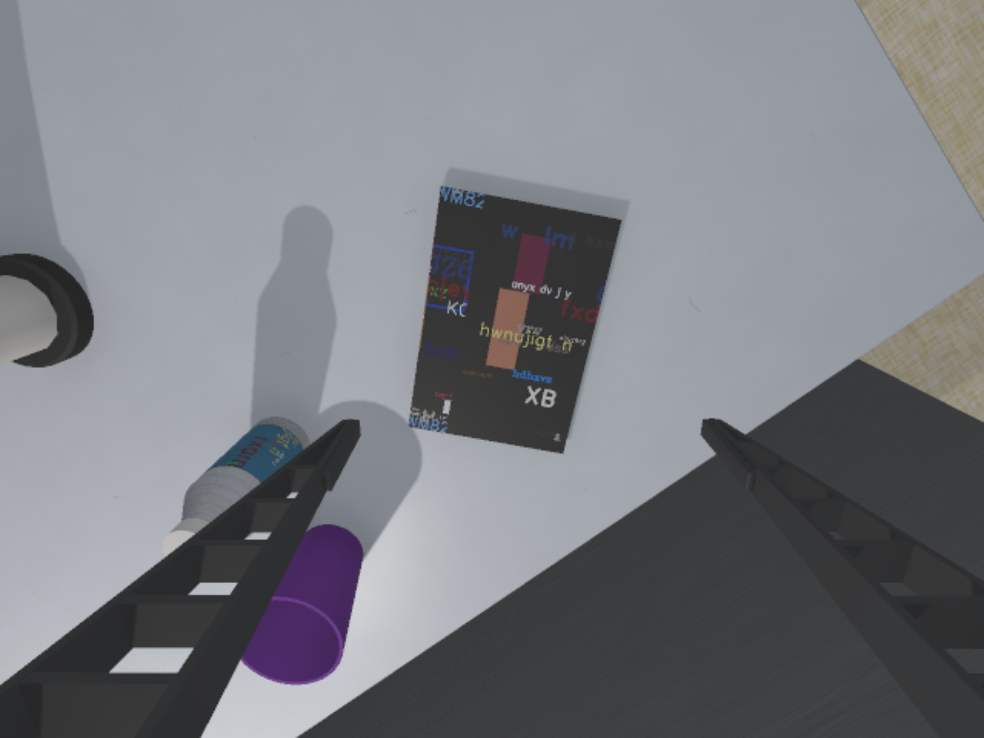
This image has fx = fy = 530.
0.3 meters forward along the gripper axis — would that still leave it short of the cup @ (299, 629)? No
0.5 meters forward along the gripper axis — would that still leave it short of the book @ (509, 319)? No
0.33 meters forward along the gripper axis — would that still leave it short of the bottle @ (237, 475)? No
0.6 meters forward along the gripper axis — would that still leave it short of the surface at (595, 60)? No
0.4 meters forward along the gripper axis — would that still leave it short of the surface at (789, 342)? No
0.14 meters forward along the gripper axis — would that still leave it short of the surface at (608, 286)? Yes
